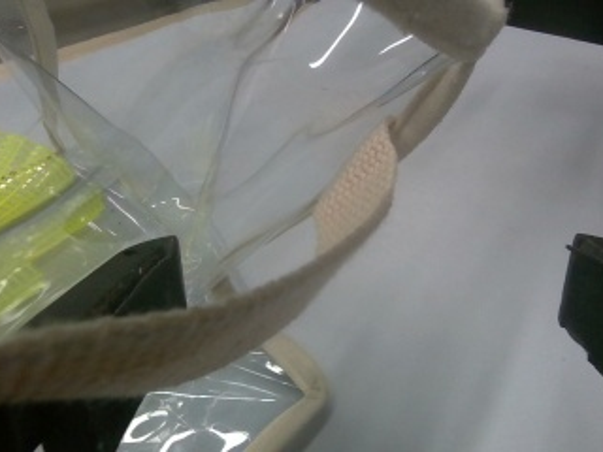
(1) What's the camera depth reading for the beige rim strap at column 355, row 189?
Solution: 106 millimeters, roughly.
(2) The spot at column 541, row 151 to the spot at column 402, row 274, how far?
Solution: Estimated: 179 millimeters.
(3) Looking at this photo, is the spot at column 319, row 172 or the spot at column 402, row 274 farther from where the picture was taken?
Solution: The spot at column 319, row 172 is the farther one.
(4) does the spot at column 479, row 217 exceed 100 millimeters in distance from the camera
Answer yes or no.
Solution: yes
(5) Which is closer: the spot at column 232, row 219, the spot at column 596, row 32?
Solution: The spot at column 232, row 219, by the look of it.
